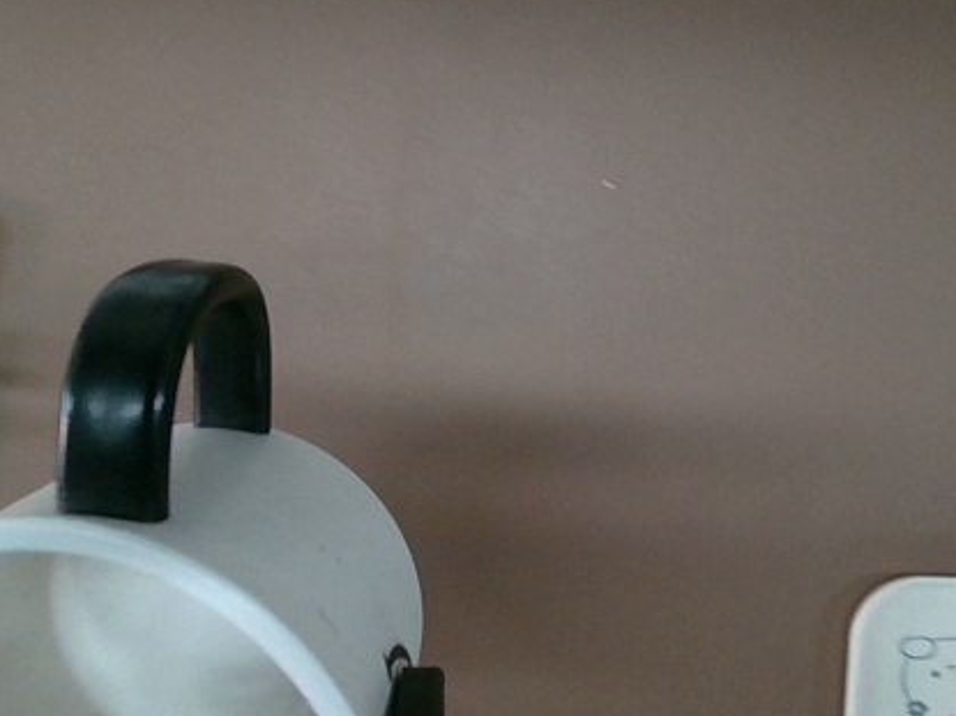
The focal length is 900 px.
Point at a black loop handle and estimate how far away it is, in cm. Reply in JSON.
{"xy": [160, 309], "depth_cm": 13.5}
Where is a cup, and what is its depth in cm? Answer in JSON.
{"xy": [160, 602], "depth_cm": 19.6}
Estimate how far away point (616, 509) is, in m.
0.459
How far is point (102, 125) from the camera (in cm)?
44.9
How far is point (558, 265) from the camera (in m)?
0.448
